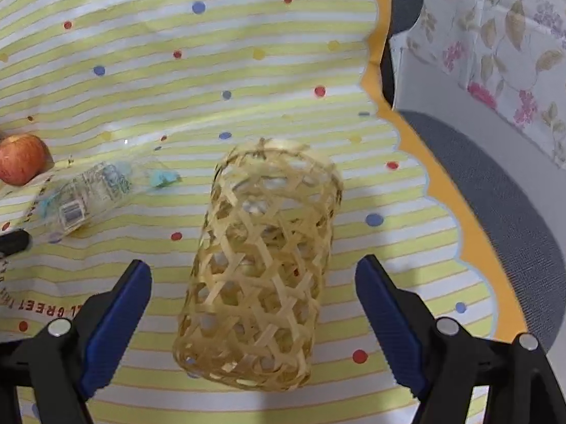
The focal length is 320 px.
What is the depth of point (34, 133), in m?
0.374
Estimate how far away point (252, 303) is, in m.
0.136
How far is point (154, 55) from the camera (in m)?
0.333
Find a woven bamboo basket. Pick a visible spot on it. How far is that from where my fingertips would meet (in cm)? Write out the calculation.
Where the fingertips would meet: at (254, 270), depth ≈ 12.9 cm
Woven bamboo basket: at (263, 273), depth ≈ 14.7 cm
Forward = object depth - fingertip depth = 14.7 - 12.9 = 1.8 cm
Right of the fingertips ≈ 0.5 cm
Down from the fingertips ≈ 0.6 cm
Distance = sqrt(forward^2 + right^2 + down^2) = sqrt(1.8^2 + 0.5^2 + 0.6^2) = 2.0 cm
